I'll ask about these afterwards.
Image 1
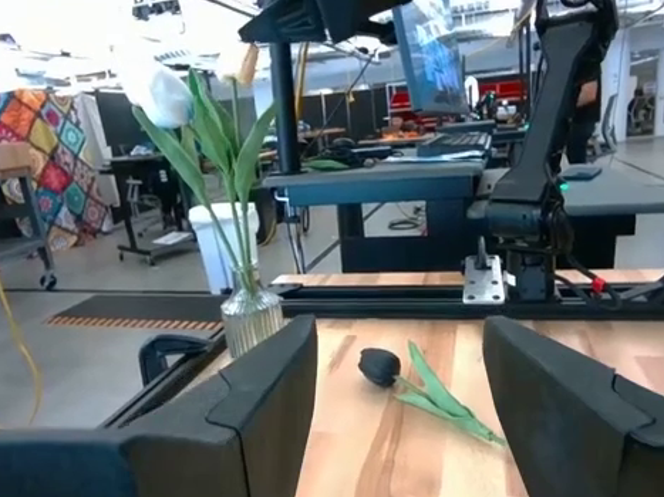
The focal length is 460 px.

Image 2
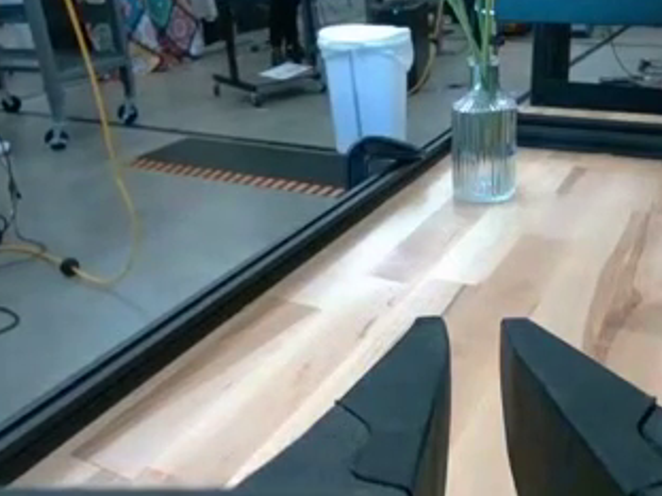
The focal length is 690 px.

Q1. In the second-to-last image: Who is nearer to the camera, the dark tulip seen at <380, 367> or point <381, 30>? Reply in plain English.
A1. Of point <381, 30> and the dark tulip seen at <380, 367>, the one nearer the lens is the dark tulip seen at <380, 367>.

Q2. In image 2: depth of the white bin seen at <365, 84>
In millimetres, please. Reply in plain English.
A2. The estimated depth of the white bin seen at <365, 84> from the camera is 3237 millimeters.

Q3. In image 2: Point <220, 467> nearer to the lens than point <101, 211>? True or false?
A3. true

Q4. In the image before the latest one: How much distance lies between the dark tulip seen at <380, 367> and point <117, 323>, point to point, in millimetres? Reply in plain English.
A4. From the dark tulip seen at <380, 367> to point <117, 323> it is 2901 millimeters.

